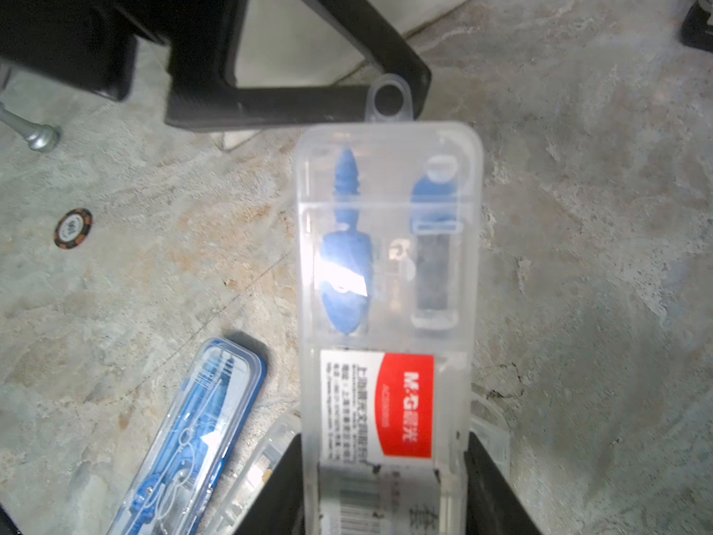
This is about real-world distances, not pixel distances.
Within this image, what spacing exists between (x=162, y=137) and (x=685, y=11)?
1.549ft

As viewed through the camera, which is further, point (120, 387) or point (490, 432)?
point (120, 387)

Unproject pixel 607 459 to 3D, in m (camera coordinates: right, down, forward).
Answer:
(0.143, 0.102, 0.171)

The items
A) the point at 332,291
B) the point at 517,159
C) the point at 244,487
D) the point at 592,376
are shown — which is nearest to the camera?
the point at 332,291

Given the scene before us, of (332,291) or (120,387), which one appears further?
(120,387)

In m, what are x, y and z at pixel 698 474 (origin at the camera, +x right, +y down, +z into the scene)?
(0.185, 0.105, 0.159)

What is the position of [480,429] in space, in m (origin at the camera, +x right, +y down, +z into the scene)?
(0.076, 0.091, 0.188)

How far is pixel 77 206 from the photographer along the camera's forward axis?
0.335 m

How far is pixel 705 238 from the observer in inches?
7.45

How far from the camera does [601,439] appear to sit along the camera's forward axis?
174mm

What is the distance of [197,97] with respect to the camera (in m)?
0.099

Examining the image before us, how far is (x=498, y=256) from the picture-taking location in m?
0.219

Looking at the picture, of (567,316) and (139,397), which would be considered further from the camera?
(139,397)

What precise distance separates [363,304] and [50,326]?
355mm

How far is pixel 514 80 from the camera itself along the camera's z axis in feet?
0.843

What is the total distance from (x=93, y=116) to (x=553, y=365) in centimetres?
49.6

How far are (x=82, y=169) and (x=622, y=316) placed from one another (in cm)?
49.1

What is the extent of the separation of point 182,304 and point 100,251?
108 mm

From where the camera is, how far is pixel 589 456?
0.174m

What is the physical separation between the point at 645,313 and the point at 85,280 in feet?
1.431

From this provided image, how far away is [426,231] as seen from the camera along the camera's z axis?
0.061 m

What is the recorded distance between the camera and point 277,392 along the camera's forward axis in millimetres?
229

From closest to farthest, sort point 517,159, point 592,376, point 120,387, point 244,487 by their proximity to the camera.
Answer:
point 592,376
point 244,487
point 517,159
point 120,387
